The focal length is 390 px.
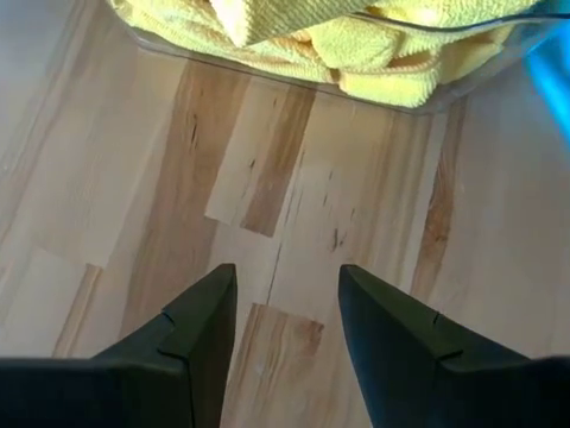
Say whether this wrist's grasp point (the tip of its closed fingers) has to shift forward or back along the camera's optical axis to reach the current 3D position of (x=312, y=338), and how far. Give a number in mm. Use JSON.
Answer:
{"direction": "forward", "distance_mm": 114}

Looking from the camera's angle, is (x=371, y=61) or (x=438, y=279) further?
(x=438, y=279)

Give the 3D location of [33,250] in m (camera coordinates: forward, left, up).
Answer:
(0.217, 0.149, -0.022)

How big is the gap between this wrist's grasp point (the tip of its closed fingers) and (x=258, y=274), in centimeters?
12.1

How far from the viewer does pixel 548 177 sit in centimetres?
26.0

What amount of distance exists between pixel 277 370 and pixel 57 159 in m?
0.184

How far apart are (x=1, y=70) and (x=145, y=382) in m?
0.284

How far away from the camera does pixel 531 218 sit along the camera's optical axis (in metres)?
0.253

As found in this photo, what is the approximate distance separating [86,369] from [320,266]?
0.667ft

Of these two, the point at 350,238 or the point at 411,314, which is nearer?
the point at 411,314

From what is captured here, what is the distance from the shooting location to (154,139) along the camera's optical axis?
238mm

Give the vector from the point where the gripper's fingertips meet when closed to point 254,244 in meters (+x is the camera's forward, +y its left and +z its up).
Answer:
(0.122, 0.021, 0.002)

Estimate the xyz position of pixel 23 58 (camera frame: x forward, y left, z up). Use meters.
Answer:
(0.240, 0.172, 0.102)

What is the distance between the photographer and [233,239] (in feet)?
0.757

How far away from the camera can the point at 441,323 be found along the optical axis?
0.235 ft

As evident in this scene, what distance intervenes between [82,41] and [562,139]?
326 mm

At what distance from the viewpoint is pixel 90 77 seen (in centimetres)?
24.2

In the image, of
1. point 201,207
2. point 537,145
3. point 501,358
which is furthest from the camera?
point 537,145

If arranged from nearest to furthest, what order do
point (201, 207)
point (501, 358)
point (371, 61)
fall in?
point (501, 358), point (371, 61), point (201, 207)

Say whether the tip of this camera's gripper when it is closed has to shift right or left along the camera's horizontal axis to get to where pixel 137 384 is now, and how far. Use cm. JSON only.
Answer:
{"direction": "left", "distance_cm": 1.6}

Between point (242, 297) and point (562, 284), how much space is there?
196 millimetres

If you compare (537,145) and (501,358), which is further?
(537,145)

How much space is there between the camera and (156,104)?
24.3 centimetres

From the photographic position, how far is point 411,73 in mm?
211

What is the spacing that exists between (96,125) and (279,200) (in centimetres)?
12.5

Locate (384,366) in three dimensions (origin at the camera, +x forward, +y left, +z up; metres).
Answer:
(0.078, -0.020, -0.031)

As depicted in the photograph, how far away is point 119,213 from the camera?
0.744 feet
